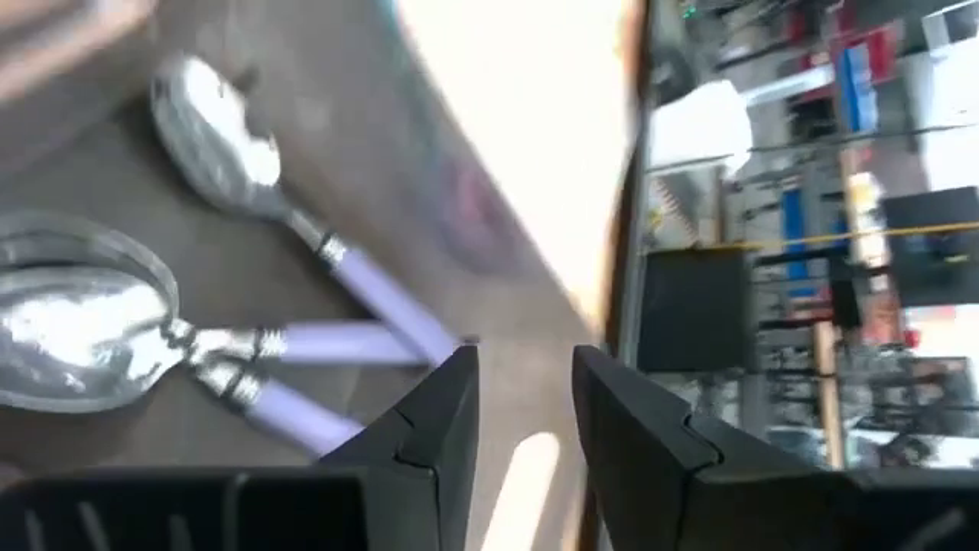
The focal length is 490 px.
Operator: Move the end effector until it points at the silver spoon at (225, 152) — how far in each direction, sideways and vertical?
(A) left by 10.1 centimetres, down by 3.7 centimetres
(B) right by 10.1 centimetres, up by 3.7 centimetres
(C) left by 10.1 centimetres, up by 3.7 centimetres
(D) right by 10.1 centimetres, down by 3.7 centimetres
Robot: (C) left by 10.1 centimetres, up by 3.7 centimetres
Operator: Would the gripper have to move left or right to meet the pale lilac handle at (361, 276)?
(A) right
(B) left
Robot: (B) left
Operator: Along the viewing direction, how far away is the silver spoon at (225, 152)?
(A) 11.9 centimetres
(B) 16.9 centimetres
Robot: (B) 16.9 centimetres
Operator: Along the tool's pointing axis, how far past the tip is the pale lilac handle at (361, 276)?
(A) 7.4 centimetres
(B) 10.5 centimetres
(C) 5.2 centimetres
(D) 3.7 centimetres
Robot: (B) 10.5 centimetres
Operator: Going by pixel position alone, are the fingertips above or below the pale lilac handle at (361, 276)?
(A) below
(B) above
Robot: (A) below
